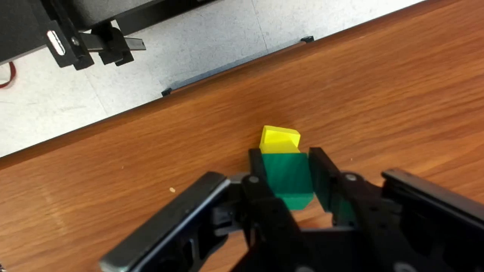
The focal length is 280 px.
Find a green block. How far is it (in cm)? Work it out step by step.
Pixel: (286, 165)
Endpoints: (284, 153), (293, 209)
Span in pixels = √((293 − 284)² + (209 − 153)²) = 57 px
Actual span ≈ 3.6 cm
Depth = focal length × actual span / span in pixels = 280 × 3.6 / 57 = 17.7 cm
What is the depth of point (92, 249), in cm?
27.3
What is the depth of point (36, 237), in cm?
26.7
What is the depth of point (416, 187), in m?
0.118
